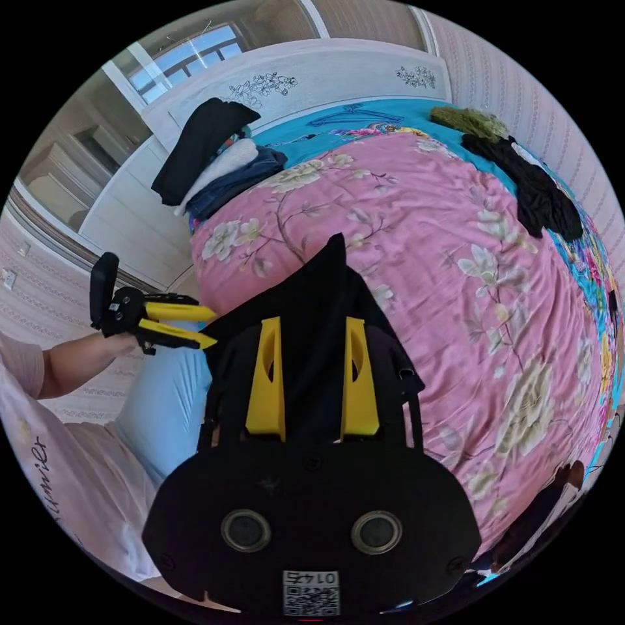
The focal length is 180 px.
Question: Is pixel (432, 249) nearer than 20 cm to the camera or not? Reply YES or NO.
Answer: NO.

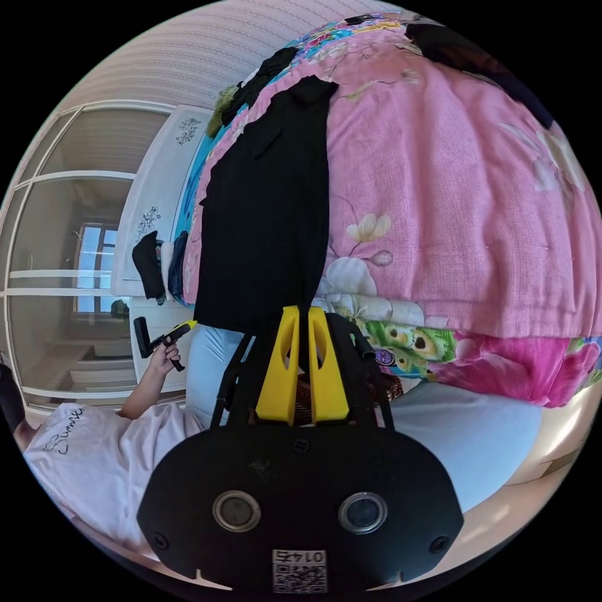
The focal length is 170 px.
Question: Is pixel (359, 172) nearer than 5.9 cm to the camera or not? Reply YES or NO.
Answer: NO.

